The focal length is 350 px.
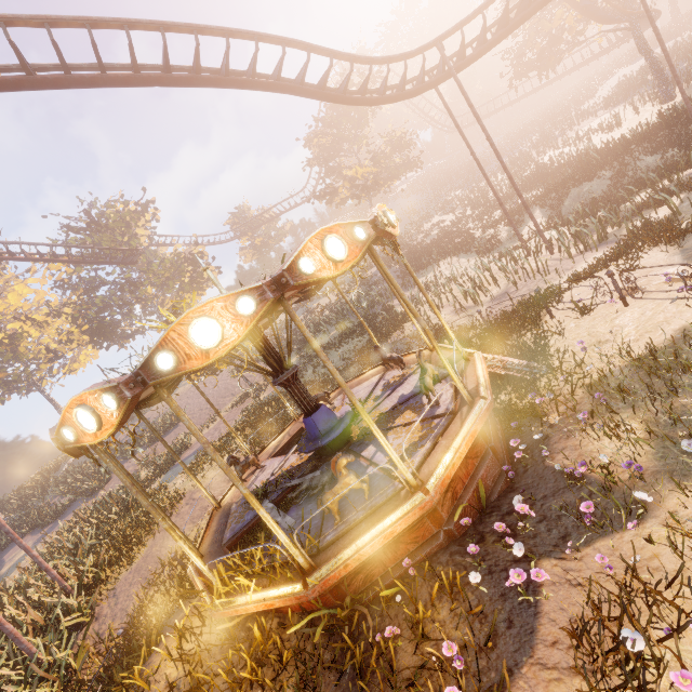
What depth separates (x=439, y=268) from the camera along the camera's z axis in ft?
80.6

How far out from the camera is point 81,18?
9109 millimetres

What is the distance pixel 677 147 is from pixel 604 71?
50.3 metres

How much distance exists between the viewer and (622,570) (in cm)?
405

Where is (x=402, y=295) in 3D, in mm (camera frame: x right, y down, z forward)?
(940, -833, 5730)

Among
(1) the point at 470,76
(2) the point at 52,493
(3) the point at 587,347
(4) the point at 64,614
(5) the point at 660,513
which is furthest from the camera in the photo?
(1) the point at 470,76

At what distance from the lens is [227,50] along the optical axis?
10945mm

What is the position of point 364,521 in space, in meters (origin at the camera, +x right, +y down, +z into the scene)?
(0.28, 2.61, 5.14)

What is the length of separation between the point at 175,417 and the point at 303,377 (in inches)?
585

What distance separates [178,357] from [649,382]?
25.4 ft

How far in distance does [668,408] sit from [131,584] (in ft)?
44.6

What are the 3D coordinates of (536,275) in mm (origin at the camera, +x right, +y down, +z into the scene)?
(7593, -2818, 13766)

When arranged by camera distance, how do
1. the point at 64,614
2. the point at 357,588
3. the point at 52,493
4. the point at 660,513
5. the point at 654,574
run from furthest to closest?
the point at 52,493, the point at 64,614, the point at 357,588, the point at 660,513, the point at 654,574

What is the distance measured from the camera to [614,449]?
5676 millimetres

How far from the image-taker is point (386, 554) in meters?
5.22

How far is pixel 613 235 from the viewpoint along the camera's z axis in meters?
13.3

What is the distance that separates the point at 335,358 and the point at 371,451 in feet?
43.1

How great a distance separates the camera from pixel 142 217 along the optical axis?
36.0 meters

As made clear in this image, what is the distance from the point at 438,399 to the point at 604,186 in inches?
802

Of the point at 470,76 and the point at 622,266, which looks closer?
the point at 622,266

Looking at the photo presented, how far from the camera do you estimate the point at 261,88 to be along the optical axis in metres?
12.3

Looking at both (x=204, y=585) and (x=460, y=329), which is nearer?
(x=204, y=585)

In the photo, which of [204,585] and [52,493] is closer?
[204,585]
